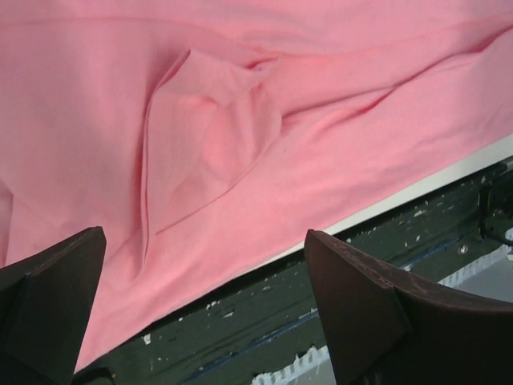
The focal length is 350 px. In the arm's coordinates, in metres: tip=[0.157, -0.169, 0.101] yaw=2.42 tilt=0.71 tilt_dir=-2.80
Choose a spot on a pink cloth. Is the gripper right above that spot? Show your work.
Pink cloth: pixel (199, 124)
Where the gripper would land: (152, 187)
Gap right in the picture ≈ 0.032 m
Gap up in the picture ≈ 0.040 m
Picture right, in the arm's axes = (cos(yaw), sin(yaw)) = (cos(2.42), sin(2.42)) = (-0.751, 0.661)
Picture up, in the arm's axes = (-sin(yaw), cos(yaw)) = (-0.661, -0.751)
Move = gap right × picture right + gap up × picture up = 0.032 × (-0.751, 0.661) + 0.040 × (-0.661, -0.751) = (-0.050, -0.009) m
Goal = tip + move = (0.157, -0.169) + (-0.050, -0.009) = (0.107, -0.178) m
Length of the move = √((-0.050)² + (-0.009)²) = 0.051 m
Lined up (within 0.02 m)? 0.051 ≥ 0.02, so no
